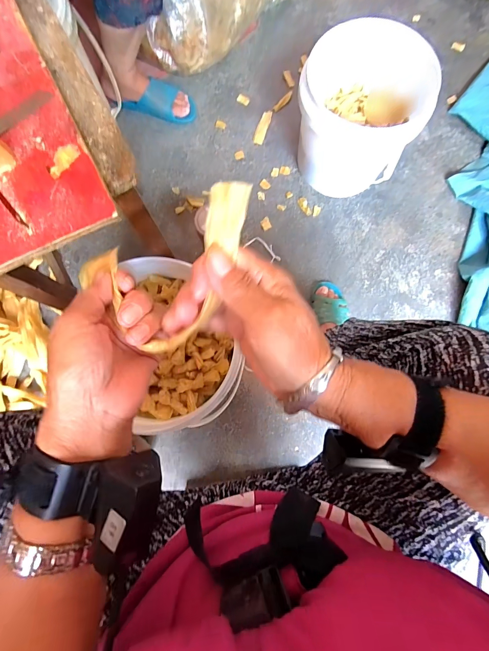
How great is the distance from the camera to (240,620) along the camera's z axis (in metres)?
0.21

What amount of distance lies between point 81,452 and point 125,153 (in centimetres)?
28.3

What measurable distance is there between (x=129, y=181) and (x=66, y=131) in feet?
0.24

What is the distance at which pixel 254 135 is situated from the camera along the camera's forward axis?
80.6cm

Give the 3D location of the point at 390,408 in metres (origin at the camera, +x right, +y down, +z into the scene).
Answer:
(0.094, 0.054, 0.202)

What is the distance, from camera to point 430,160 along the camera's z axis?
0.79 m

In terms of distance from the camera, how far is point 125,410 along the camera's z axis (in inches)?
8.35

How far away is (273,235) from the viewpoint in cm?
75.8

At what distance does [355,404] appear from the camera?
0.663 feet

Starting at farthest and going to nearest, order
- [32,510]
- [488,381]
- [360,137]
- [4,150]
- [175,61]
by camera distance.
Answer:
1. [175,61]
2. [360,137]
3. [4,150]
4. [488,381]
5. [32,510]

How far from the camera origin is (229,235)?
199 millimetres

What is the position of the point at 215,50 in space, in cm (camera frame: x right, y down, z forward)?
(-7.0, -65.7, 75.2)

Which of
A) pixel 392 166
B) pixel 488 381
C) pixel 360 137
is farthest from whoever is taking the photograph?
pixel 392 166

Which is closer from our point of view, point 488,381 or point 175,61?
point 488,381

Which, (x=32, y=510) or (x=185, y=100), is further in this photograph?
(x=185, y=100)

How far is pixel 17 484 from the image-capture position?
192 mm

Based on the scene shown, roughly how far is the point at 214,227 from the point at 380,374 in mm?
144

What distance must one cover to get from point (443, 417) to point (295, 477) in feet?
0.64

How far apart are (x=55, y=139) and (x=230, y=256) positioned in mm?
246

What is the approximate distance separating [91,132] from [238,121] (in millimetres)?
605

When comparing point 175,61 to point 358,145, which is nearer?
point 358,145

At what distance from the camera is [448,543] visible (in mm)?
288

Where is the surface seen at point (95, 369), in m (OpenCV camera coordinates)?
(-0.094, 0.028, 0.200)
